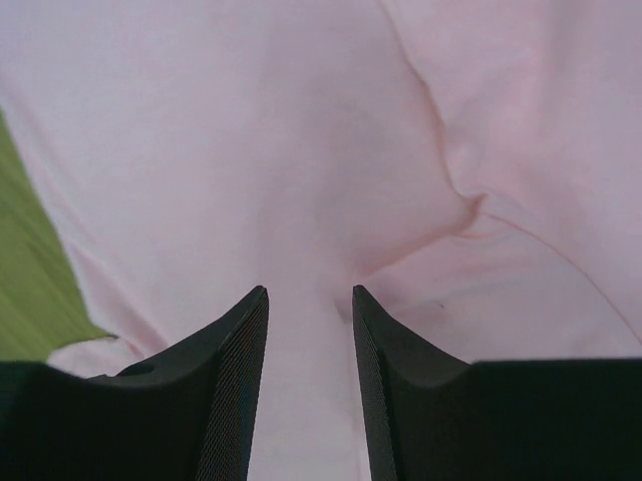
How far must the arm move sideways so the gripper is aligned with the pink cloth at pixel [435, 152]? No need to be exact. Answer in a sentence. The side offset from the fingertips to the pink cloth works out to 0.06 metres right.
